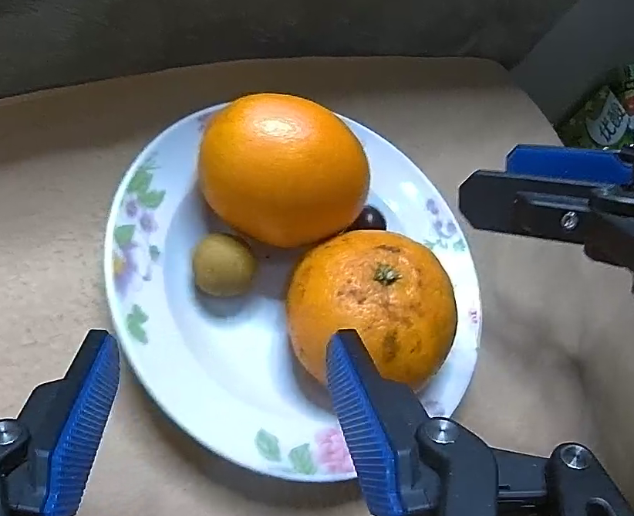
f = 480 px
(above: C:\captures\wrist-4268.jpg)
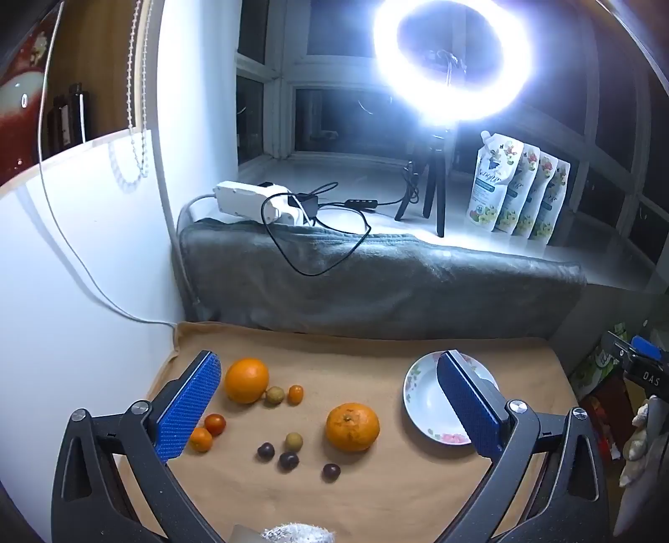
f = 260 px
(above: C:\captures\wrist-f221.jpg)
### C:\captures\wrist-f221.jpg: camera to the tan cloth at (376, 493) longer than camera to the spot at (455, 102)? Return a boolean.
False

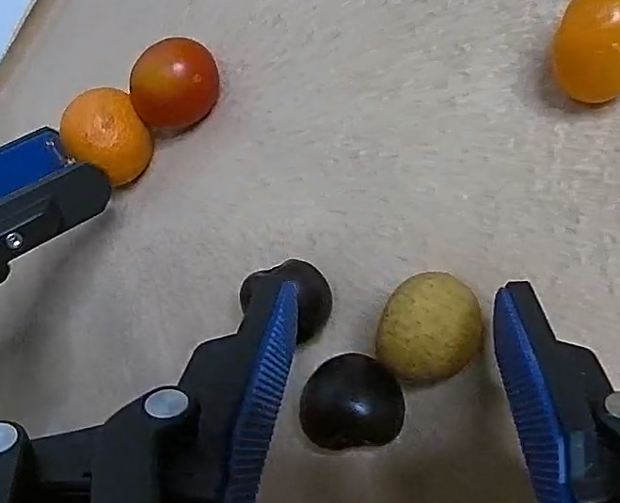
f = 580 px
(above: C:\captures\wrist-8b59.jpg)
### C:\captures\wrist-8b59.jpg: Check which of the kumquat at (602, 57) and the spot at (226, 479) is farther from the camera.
The kumquat at (602, 57)

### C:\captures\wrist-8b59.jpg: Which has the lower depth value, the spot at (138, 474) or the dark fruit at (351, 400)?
The spot at (138, 474)

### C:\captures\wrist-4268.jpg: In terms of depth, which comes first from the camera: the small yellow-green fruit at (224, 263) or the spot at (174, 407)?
The spot at (174, 407)

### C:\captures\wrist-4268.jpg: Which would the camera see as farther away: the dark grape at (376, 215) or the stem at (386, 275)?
The dark grape

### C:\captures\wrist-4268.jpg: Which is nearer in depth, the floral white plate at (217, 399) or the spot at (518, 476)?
The spot at (518, 476)

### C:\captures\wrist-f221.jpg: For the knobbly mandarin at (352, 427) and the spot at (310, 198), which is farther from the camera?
The spot at (310, 198)

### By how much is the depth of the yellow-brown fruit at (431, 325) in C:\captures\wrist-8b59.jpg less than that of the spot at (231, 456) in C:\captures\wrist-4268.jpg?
2.3 cm

